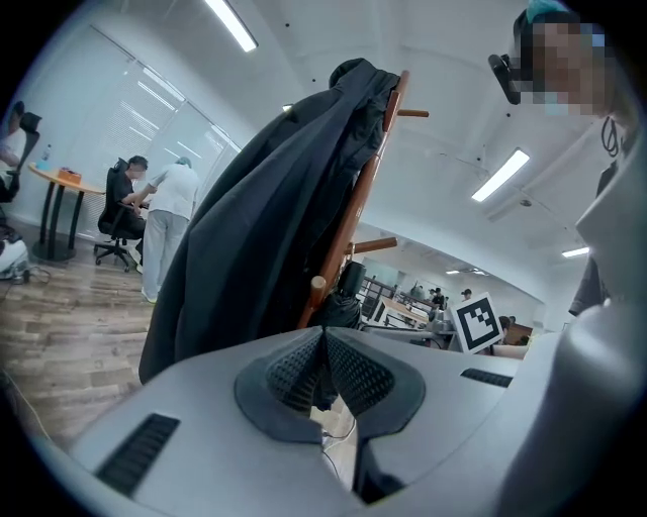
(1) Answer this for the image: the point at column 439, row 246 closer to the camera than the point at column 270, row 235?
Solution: No
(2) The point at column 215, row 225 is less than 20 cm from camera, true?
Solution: Yes
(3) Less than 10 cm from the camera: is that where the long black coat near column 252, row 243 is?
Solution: No
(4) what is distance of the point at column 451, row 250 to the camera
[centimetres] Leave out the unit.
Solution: 295.9
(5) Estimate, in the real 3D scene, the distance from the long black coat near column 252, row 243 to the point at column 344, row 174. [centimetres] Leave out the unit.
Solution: 19.0
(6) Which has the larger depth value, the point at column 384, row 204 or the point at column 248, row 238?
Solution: point at column 384, row 204
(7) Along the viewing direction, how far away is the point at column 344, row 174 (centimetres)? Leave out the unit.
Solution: 24.4
